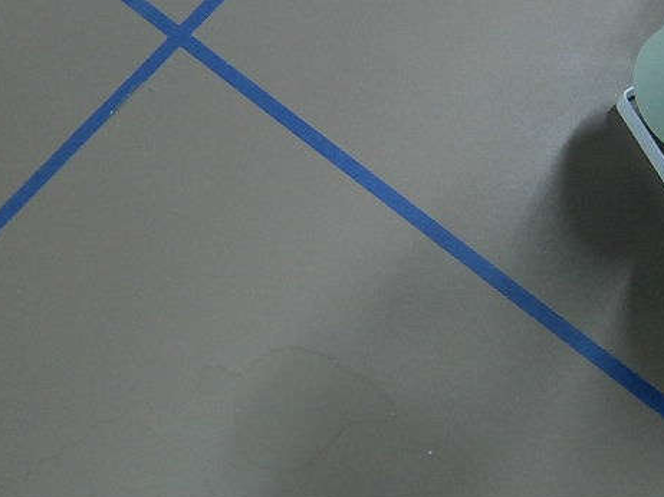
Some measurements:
Let me know the depth of the spot at pixel (339,5). around 41.3 centimetres
Could you estimate how far the spot at pixel (154,259) is from the camera? around 38.9 centimetres
Need depth of the spot at pixel (292,63) from the camera. around 40.7 centimetres
